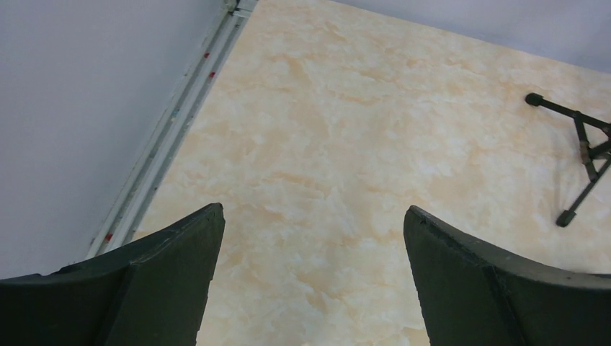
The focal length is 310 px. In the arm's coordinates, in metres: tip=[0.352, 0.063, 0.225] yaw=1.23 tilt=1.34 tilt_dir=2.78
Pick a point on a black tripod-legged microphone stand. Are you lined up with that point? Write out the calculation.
Black tripod-legged microphone stand: at (596, 153)
Where the gripper would land, going straight down: (296, 278)
Gap right in the picture ≈ 0.377 m
Gap up in the picture ≈ 0.151 m
Picture right, in the arm's axes = (cos(yaw), sin(yaw)) = (cos(1.23), sin(1.23)) = (0.334, 0.942)
Picture up, in the arm's axes = (-sin(yaw), cos(yaw)) = (-0.942, 0.334)
Move = gap right × picture right + gap up × picture up = 0.377 × (0.334, 0.942) + 0.151 × (-0.942, 0.334) = (-0.016, 0.406) m
Goal = tip + move = (0.352, 0.063) + (-0.016, 0.406) = (0.336, 0.469) m
Length of the move = √((-0.016)² + 0.406²) = 0.406 m
Lined up (within 0.02 m)? 0.406 ≥ 0.02, so no
